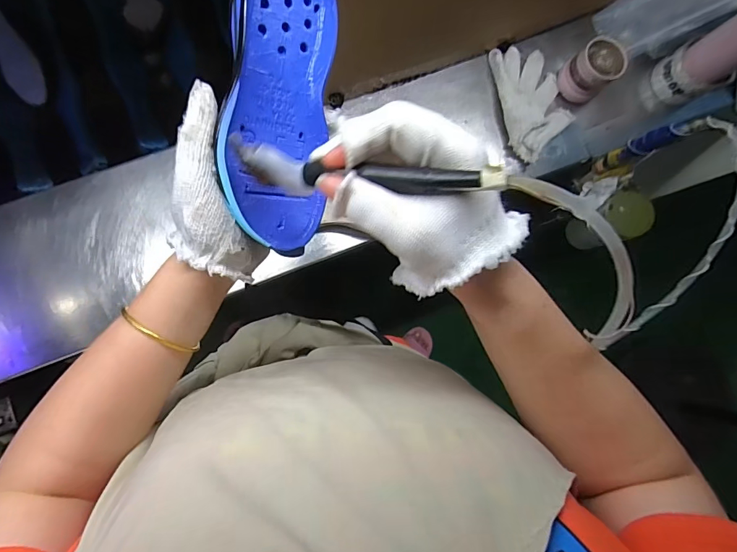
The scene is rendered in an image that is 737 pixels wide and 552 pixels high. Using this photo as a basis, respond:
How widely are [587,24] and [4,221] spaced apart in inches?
36.88

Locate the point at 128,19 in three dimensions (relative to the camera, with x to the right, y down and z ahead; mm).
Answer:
(-346, -370, 569)

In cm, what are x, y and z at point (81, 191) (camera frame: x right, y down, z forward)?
(-42.1, -12.4, 57.5)

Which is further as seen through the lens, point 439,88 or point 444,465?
point 439,88

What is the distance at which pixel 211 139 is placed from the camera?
264 mm

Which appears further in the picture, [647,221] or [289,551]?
[647,221]

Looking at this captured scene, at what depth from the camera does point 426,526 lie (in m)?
0.187

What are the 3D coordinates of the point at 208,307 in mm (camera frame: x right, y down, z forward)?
(-121, 24, 302)

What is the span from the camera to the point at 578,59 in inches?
25.34

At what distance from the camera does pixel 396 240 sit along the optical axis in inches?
8.59

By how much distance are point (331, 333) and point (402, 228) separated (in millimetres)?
262

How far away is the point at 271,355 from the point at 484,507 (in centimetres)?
28.8

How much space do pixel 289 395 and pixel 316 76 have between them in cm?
21.6

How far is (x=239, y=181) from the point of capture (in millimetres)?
276

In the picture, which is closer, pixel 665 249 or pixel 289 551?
pixel 289 551

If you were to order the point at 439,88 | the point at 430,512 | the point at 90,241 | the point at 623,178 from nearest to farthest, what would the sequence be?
1. the point at 430,512
2. the point at 90,241
3. the point at 439,88
4. the point at 623,178

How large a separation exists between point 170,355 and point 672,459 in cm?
34.4

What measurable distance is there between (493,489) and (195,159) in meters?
0.254

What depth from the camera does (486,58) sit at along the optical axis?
2.194 ft

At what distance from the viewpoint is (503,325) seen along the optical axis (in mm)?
250

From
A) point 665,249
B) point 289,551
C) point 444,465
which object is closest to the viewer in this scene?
point 289,551

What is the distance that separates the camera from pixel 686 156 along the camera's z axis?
3.182 ft

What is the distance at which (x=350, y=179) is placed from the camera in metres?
0.217
